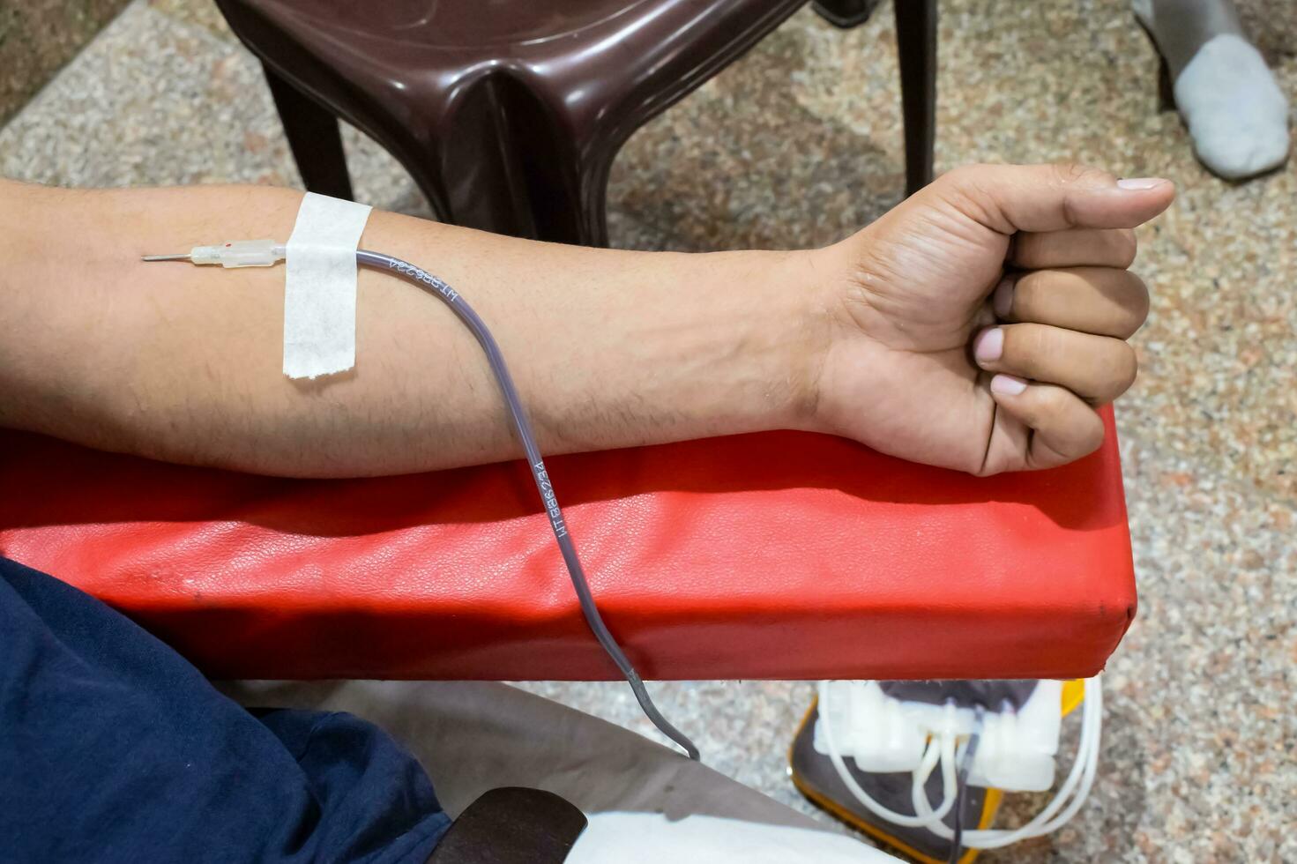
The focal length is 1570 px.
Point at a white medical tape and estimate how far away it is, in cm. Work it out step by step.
Location: (322, 286)
Endpoints: (313, 376), (330, 197)
Size in pixels = √((330 − 313)² + (376 − 197)²) = 180 px
Real size ≈ 6.2 cm
Depth = focal length × real size / size in pixels = 1570 × 6.2 / 180 = 54.1 cm
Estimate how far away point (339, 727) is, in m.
0.523
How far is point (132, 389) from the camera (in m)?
0.538
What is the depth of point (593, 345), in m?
0.555
